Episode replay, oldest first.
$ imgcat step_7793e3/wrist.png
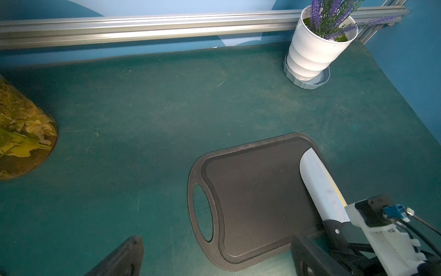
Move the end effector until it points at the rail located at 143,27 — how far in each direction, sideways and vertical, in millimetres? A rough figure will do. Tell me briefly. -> Move the gripper 159 mm to the left and 152 mm up.
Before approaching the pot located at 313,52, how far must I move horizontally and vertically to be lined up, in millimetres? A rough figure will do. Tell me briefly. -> 212 mm to the right and 106 mm up.
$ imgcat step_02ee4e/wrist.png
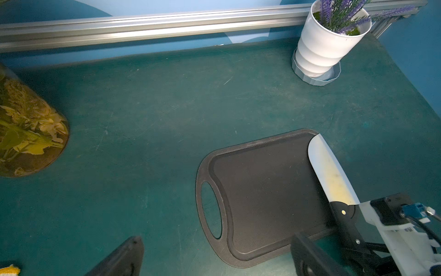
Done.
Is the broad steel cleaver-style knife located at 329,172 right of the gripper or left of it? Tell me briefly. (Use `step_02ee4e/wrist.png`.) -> The answer is right.
